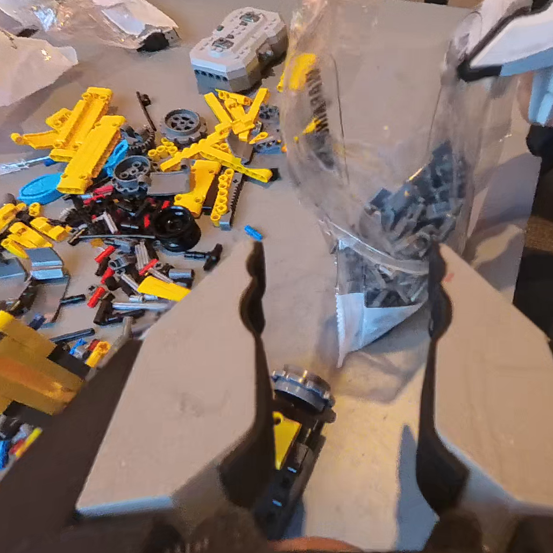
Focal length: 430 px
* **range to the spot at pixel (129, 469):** 71 mm.
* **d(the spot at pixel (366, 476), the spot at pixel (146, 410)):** 191 mm.
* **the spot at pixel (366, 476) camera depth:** 233 mm.
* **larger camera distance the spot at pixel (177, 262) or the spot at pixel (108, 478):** The spot at pixel (177, 262).
